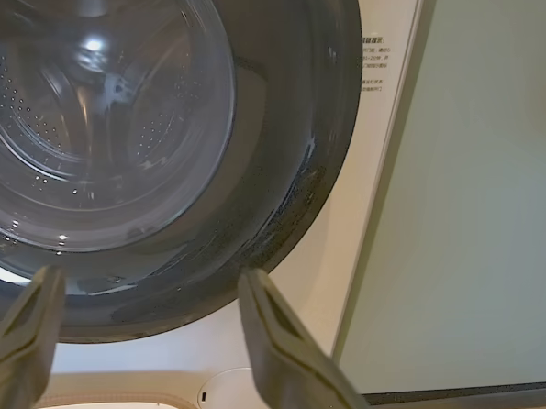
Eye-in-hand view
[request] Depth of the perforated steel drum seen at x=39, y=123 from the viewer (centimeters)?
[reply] 38.3 cm.
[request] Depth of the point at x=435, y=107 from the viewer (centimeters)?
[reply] 46.7 cm.
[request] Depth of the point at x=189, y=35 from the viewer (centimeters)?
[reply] 37.0 cm.
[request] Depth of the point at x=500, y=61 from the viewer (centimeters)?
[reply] 46.3 cm.
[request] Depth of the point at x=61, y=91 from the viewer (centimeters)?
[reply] 37.5 cm.
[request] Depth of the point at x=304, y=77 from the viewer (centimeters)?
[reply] 38.4 cm.
